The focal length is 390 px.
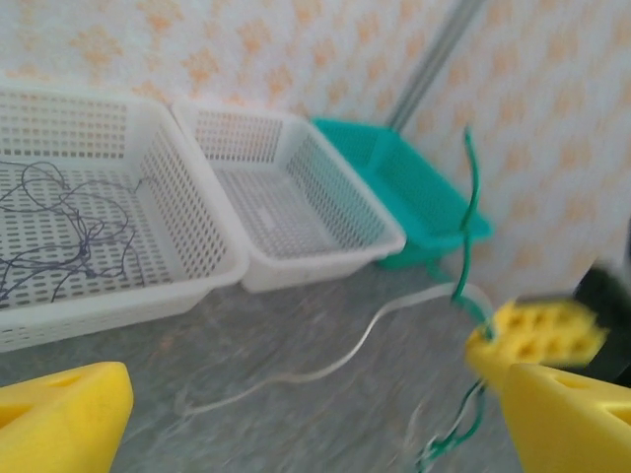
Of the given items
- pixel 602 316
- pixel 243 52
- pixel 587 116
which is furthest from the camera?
pixel 587 116

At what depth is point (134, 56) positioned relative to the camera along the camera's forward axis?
0.520m

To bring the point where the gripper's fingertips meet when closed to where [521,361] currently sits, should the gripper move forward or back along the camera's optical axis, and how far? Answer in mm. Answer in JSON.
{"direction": "forward", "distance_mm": 111}

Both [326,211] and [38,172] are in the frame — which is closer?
[38,172]

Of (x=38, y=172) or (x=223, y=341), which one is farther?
(x=38, y=172)

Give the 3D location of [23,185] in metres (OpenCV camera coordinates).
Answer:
(-0.356, -0.064, 0.476)

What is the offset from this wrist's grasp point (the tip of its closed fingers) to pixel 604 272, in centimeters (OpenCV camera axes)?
(17.6, -1.4, 13.7)

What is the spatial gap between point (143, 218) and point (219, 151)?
208 millimetres

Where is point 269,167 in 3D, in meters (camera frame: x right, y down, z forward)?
(-0.078, -0.134, 0.740)

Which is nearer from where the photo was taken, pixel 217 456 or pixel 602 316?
pixel 602 316

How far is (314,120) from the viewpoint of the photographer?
758 mm

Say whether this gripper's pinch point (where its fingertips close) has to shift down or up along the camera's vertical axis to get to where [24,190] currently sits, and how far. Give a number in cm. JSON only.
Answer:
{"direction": "up", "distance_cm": 9.2}

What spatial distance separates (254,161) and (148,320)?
0.387 meters

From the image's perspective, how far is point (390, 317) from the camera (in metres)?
0.596

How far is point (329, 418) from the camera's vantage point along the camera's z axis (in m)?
0.434

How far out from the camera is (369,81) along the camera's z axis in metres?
0.791

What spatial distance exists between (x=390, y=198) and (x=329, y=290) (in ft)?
1.195

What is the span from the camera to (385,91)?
839mm

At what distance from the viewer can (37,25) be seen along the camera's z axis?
0.443 meters

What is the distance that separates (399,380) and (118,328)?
35.2 centimetres

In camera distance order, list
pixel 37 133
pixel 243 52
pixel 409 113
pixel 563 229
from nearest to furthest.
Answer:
pixel 37 133
pixel 243 52
pixel 563 229
pixel 409 113

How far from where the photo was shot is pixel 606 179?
2.071ft

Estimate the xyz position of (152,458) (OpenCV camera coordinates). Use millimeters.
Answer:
(-139, 194, 337)

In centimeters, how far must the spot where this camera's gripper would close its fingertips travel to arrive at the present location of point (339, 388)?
40.4

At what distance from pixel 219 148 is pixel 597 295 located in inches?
22.99

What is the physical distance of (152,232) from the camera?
51.2 centimetres

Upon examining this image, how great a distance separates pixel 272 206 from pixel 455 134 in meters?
0.439
